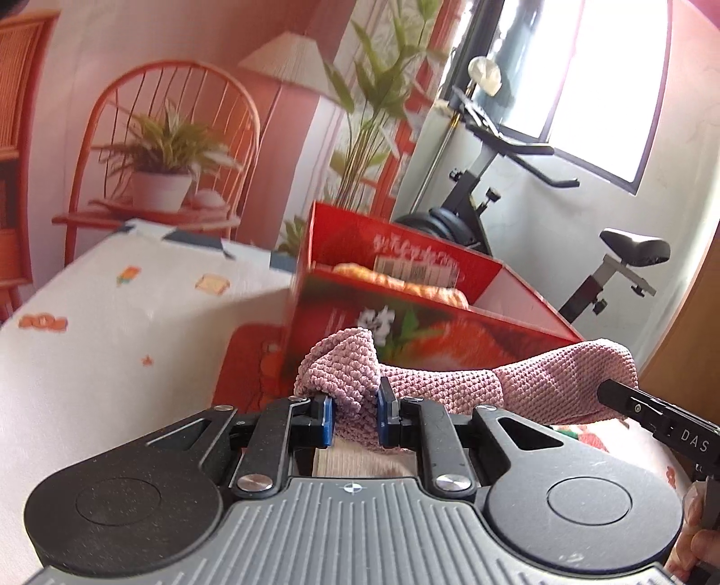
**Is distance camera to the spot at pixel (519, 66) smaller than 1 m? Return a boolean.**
false

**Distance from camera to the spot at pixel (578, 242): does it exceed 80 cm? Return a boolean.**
true

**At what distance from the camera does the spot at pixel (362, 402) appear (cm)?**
~12.7 cm

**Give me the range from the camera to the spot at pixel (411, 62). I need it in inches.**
~30.6 in

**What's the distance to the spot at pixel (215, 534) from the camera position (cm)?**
~4.3 cm

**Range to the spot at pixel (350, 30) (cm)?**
~62.9 cm

